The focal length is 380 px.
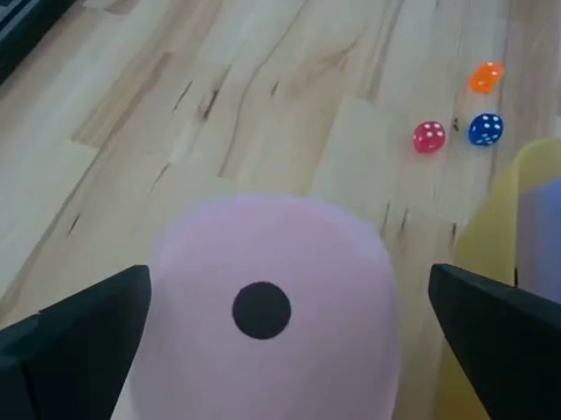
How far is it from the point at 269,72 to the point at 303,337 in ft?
0.664

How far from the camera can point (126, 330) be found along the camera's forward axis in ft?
0.293

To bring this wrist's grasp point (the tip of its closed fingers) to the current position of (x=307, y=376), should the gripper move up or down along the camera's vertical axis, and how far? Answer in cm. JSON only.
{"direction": "down", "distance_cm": 2.5}

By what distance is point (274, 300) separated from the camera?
10.9 cm

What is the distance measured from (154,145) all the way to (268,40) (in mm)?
116

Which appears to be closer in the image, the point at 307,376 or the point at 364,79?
the point at 307,376

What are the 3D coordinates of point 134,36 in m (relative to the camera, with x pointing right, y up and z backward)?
(-0.108, 0.128, -0.274)

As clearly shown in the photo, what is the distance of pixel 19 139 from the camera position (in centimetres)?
23.1

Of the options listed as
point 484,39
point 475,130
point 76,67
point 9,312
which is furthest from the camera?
point 484,39

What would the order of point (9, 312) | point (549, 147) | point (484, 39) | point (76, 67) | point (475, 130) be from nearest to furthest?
point (549, 147) < point (9, 312) < point (475, 130) < point (76, 67) < point (484, 39)

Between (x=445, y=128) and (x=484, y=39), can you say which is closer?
(x=445, y=128)

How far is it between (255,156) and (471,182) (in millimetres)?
127

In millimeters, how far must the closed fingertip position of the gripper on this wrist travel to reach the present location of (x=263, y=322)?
15

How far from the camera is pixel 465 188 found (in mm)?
223

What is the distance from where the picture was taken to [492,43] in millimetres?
277

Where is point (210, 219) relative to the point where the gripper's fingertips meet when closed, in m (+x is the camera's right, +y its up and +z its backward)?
(-0.026, 0.017, -0.010)

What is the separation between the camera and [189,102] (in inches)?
9.74

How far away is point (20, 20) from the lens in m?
0.259

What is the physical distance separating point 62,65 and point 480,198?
11.33 inches

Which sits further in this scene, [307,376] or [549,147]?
[549,147]

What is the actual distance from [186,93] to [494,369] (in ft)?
0.751

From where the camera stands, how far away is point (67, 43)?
10.60 inches

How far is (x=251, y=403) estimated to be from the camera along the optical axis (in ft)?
0.325

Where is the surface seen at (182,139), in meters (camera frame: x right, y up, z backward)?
(-0.061, 0.044, -0.234)

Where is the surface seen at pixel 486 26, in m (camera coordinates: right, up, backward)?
(0.151, 0.135, -0.285)

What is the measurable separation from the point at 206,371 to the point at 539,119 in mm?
256

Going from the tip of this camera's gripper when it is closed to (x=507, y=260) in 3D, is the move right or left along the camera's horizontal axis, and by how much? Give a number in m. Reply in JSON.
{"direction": "right", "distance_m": 0.077}
